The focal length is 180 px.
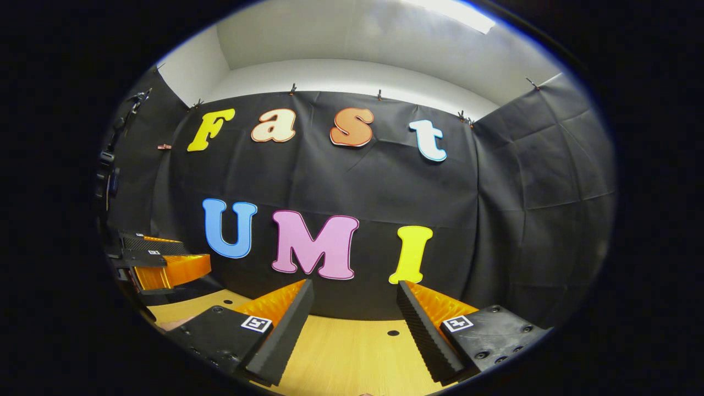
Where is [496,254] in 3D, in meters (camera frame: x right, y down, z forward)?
(0.675, 0.275, 0.580)

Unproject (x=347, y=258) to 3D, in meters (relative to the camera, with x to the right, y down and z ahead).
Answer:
(-0.025, 0.250, 0.671)

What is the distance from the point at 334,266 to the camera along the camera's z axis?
0.667 metres

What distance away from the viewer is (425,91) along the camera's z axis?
901 millimetres

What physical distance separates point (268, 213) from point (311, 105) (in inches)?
25.36

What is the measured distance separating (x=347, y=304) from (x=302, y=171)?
27.53 inches

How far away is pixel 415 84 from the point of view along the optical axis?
91.1 cm

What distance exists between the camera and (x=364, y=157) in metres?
0.731

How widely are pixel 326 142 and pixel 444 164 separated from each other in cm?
57.3

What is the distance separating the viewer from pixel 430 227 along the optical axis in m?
0.704

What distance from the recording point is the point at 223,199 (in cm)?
65.2

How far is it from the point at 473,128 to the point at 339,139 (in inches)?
35.09

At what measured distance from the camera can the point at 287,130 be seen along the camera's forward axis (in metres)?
0.722

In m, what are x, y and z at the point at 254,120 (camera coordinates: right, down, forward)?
(-0.516, -0.490, 0.711)

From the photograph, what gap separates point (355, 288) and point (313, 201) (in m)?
0.456

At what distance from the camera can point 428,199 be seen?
721 mm

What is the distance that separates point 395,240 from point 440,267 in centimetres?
28.5

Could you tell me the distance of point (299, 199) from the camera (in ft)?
2.246
